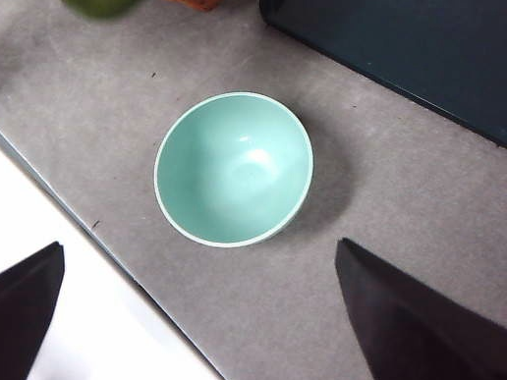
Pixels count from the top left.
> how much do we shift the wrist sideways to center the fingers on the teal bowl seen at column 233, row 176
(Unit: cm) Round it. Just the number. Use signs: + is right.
3
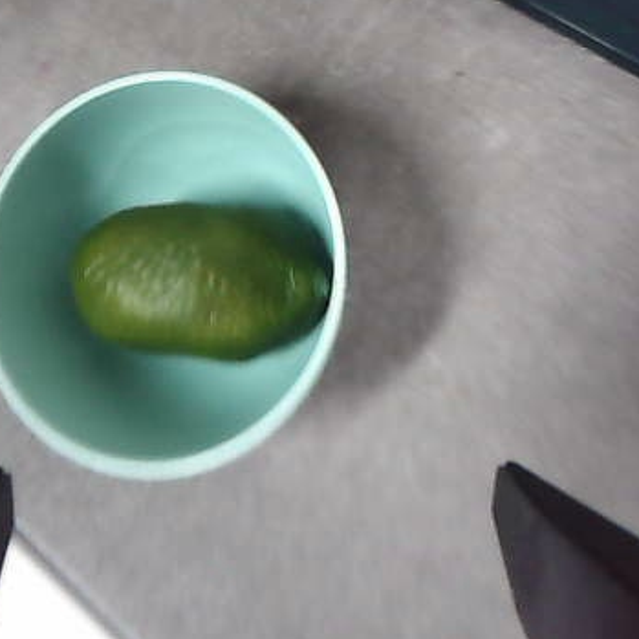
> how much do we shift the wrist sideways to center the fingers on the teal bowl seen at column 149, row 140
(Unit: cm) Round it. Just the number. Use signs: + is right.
-3
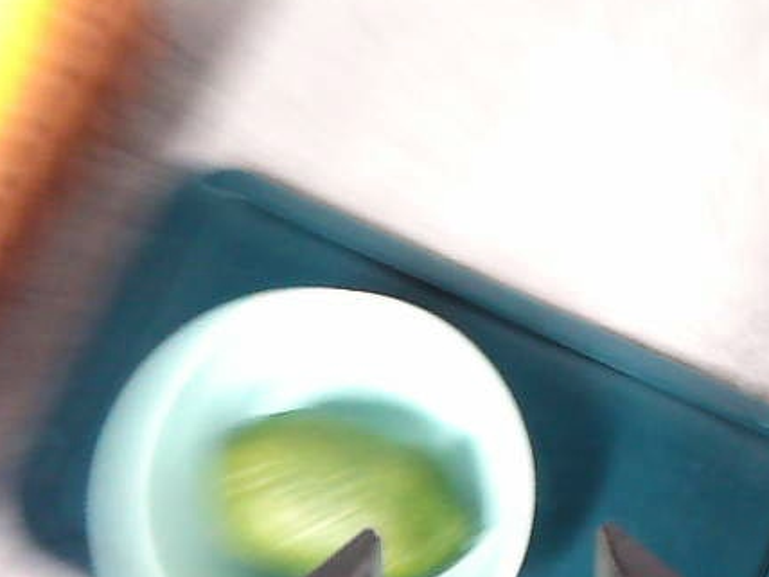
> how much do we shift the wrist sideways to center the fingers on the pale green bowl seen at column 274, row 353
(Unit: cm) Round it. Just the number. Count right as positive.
-7
